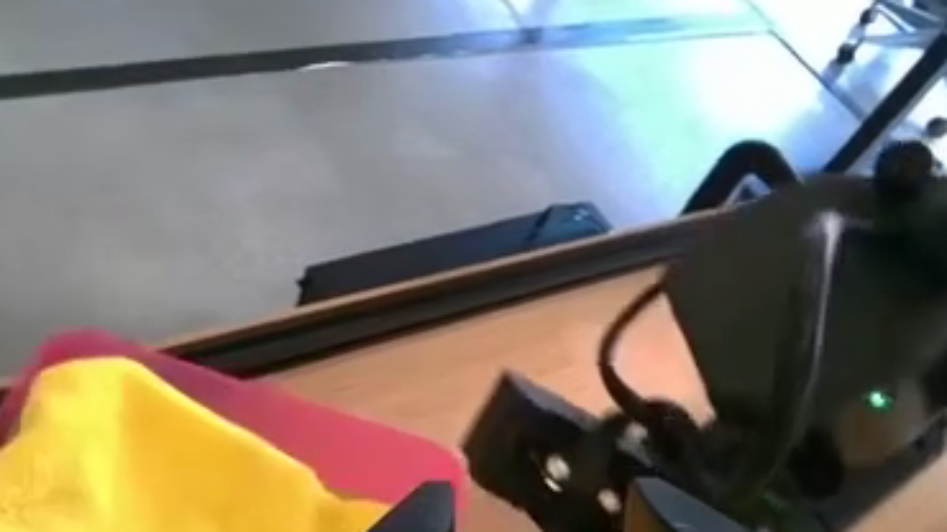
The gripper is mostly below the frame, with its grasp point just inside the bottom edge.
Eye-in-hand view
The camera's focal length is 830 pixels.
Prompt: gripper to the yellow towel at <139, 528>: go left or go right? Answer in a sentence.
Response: The yellow towel at <139, 528> lies to the gripper's left.

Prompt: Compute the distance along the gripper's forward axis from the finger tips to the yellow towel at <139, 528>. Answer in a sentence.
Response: Along the tool axis, the yellow towel at <139, 528> sits beyond the tool tip by 0.173 meters.

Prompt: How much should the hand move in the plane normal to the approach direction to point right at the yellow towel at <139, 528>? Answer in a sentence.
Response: The alignment correction needed for the yellow towel at <139, 528> in the gripper's frame is 0.129 meters to the left and 0.099 meters down.

